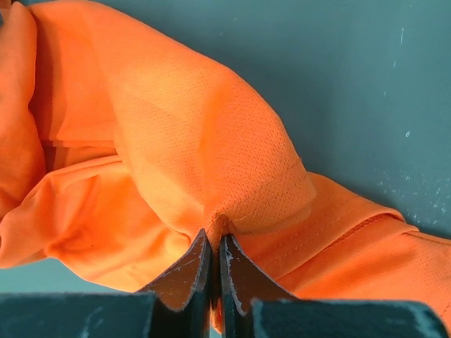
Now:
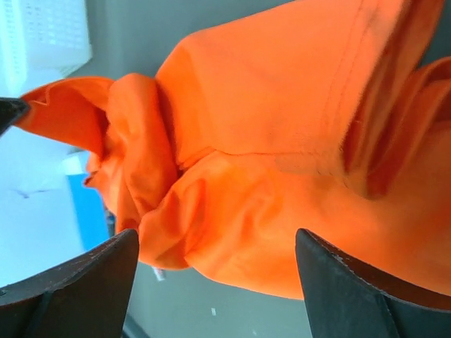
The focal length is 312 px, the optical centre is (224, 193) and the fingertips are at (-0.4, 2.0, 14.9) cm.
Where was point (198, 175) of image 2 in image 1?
[90, 174]
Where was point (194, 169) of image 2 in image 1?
[86, 166]
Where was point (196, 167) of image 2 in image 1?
[91, 163]
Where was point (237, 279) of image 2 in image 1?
[125, 284]
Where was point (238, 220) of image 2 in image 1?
[150, 237]
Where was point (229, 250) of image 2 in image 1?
[128, 261]
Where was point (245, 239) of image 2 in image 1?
[151, 253]
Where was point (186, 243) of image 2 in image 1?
[58, 241]
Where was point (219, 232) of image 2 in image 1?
[116, 241]
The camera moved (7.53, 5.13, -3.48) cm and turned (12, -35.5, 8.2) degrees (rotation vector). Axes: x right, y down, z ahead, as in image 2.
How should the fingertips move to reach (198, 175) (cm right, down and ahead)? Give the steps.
Match in image 1: (90, 174)
Lens distortion: small
Corrected for the turn = (90, 174) rotated by (-12, 35.5, -8.2) degrees = (295, 245)
Disparity in x = 295 − 198 = 97 px
Pixels from centre = 295 − 224 = 71 px
Depth = (focal length × move right − pixels from centre × move ahead) / disparity = (312 × 7.53 − 71 × (-3.48)) / 97 = (2349.36 − (-247.08)) / 97 = 2596.44 / 97 = 26.8 cm
Right of the camera = (x − centre x) × depth / focal length = (198 − 224) × 26.8 / 312 = -2.2 cm
Down from the camera = (y − centre y) × depth / focal length = (175 − 193) × 26.8 / 312 = -1.5 cm
Offset = (right, down, depth) − fingertips = (-2.2, -1.5, 26.8) − (-0.4, 2.0, 14.9) = (-1.8, -3.5, 11.9) cm
Is that point where the fingertips would close? no
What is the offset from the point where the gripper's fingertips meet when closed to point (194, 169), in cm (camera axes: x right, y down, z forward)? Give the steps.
Match in image 1: (86, 166)
Lens distortion: small
Corrected for the turn = (86, 166) rotated by (-12, 35.5, -8.2) degrees = (291, 238)
Disparity in x = 291 − 194 = 97 px
Pixels from centre = 291 − 224 = 67 px
Depth = (focal length × move right − pixels from centre × move ahead) / disparity = (312 × 7.53 − 67 × (-3.48)) / 97 = (2349.36 − (-233.16)) / 97 = 2582.52 / 97 = 26.6 cm
Right of the camera = (x − centre x) × depth / focal length = (194 − 224) × 26.6 / 312 = -2.6 cm
Down from the camera = (y − centre y) × depth / focal length = (169 − 193) × 26.6 / 312 = -2.0 cm
Offset = (right, down, depth) − fingertips = (-2.6, -2.0, 26.6) − (-0.4, 2.0, 14.9) = (-2.2, -4.0, 11.7) cm
Is that point where the fingertips would close? no
